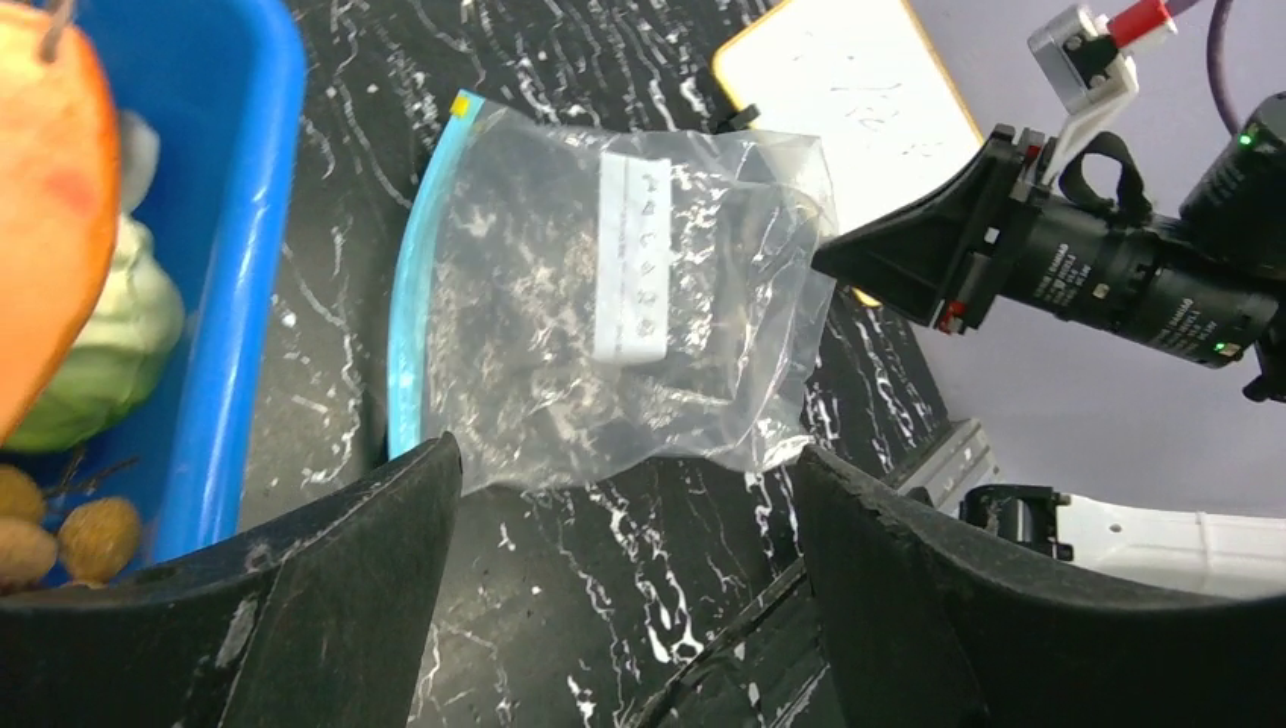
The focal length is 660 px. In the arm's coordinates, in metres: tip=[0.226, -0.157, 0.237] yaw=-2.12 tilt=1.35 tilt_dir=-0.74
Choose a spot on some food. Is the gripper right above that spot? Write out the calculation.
Food: at (100, 534)
Going straight down, the gripper lands at: (314, 552)
Offset right in the picture ≈ -0.085 m
Offset up in the picture ≈ -0.011 m (as if seen from straight overhead; perspective puts the point's pixel above the landing spot)
Picture right, in the arm's axes = (cos(yaw), sin(yaw)) = (cos(-2.12), sin(-2.12)) = (-0.522, -0.853)
Picture up, in the arm's axes = (-sin(yaw), cos(yaw)) = (0.853, -0.522)
Move = offset right × picture right + offset up × picture up = -0.085 × (-0.522, -0.853) + (-0.011) × (0.853, -0.522) = (0.035, 0.078) m
New position = tip + move = (0.226, -0.157) + (0.035, 0.078) = (0.261, -0.079) m
Length of the move = √(0.035² + 0.078²) = 0.085 m
Lined up (within 0.02 m)? 0.085 ≥ 0.02, so no
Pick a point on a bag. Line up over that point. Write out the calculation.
Bag: at (542, 355)
Going straight down, the gripper lands at: (314, 552)
Offset right in the picture ≈ 0.114 m
Offset up in the picture ≈ 0.134 m
Picture right, in the arm's axes = (cos(yaw), sin(yaw)) = (cos(-2.12), sin(-2.12)) = (-0.522, -0.853)
Picture up, in the arm's axes = (-sin(yaw), cos(yaw)) = (0.853, -0.522)
Move = offset right × picture right + offset up × picture up = 0.114 × (-0.522, -0.853) + 0.134 × (0.853, -0.522) = (0.055, -0.167) m
New position = tip + move = (0.226, -0.157) + (0.055, -0.167) = (0.281, -0.324) m
Length of the move = √(0.055² + (-0.167)²) = 0.176 m
Lined up already (within 0.02 m)? 0.176 ≥ 0.02, so no
